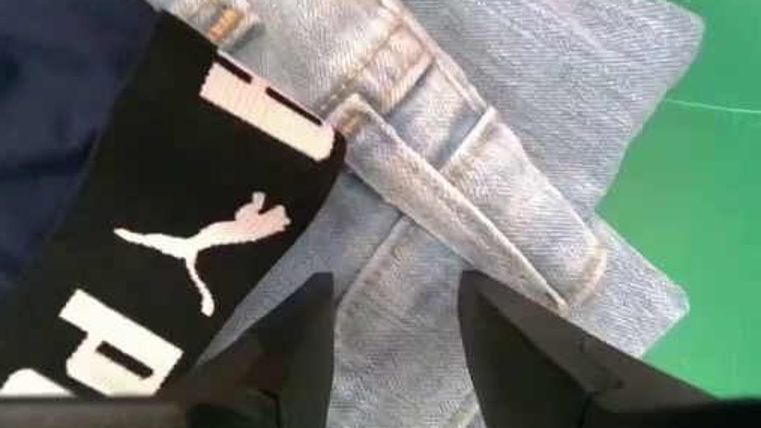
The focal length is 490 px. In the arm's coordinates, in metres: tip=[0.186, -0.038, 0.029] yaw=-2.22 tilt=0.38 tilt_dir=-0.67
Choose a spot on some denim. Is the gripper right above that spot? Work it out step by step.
Denim: pixel (446, 206)
Spot straight below the gripper: (398, 298)
Error right in the image ≈ 0.010 m
Error up in the image ≈ 0.021 m
Image right, in the arm's axes = (cos(yaw), sin(yaw)) = (cos(-2.22), sin(-2.22)) = (-0.605, -0.797)
Image up, in the arm's axes = (-sin(yaw), cos(yaw)) = (0.797, -0.605)
Move = error right × image right + error up × image up = 0.010 × (-0.605, -0.797) + 0.021 × (0.797, -0.605) = (0.011, -0.021) m
New position = tip + move = (0.186, -0.038) + (0.011, -0.021) = (0.197, -0.059) m
Distance to move = √(0.011² + (-0.021)²) = 0.024 m
Lined up (within 0.02 m)? 0.024 ≥ 0.02, so no
